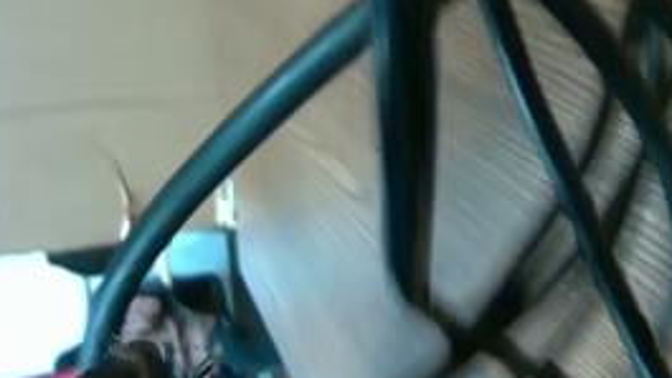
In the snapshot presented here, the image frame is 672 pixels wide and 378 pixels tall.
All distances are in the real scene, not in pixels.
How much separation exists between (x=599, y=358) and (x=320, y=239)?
12.67 inches

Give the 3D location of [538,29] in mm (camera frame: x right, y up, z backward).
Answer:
(64, 50, -251)

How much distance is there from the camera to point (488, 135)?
296 millimetres

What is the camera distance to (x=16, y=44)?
2.811ft

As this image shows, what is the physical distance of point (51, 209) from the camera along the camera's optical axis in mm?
929

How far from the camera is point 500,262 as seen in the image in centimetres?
30.4

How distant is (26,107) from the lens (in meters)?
0.882

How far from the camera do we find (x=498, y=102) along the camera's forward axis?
0.934ft

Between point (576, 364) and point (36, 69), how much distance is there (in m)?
0.737

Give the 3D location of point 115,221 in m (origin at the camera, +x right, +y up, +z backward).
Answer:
(-0.237, -0.033, -0.954)

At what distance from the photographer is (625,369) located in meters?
0.238

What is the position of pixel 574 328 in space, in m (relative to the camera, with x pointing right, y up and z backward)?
(0.076, -0.045, -0.262)

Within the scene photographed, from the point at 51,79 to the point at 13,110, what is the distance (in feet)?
0.156

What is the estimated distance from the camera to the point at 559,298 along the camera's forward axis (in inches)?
10.57

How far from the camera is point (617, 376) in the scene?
0.242 metres

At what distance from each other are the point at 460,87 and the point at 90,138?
67.3 cm
